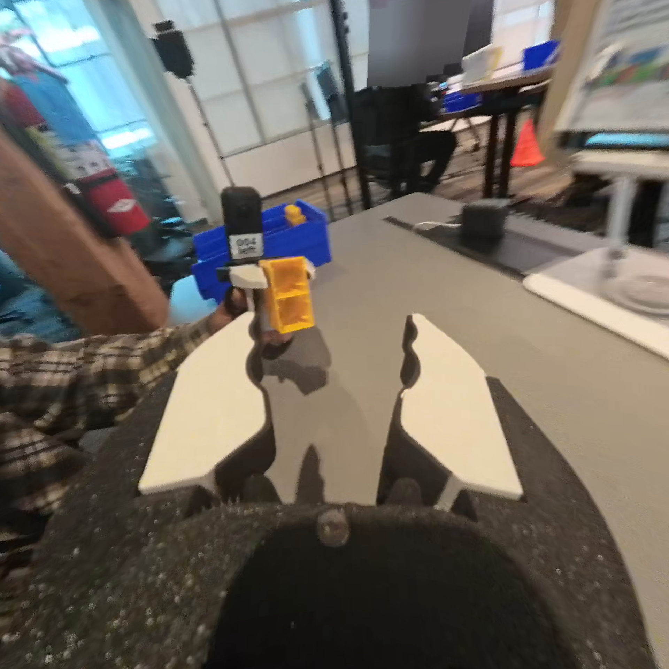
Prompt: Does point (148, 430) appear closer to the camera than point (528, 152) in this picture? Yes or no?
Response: Yes.

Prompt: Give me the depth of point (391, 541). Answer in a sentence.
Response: From the viewpoint of this photo, point (391, 541) is 0.05 meters away.

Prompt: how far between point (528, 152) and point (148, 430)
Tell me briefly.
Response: Straight-line distance, point (528, 152) to point (148, 430): 4.23 meters.

